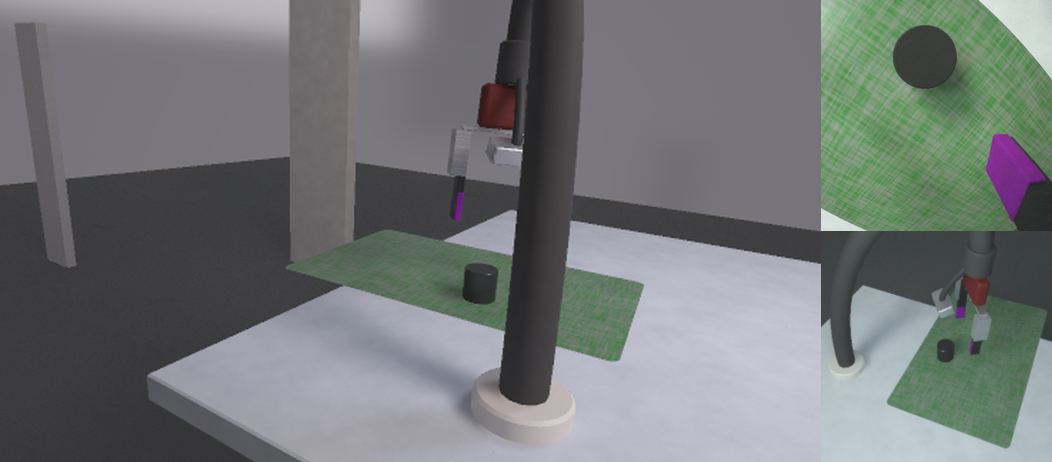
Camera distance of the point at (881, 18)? around 169 millimetres
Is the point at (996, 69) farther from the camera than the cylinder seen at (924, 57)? yep
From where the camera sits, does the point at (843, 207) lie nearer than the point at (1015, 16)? nope
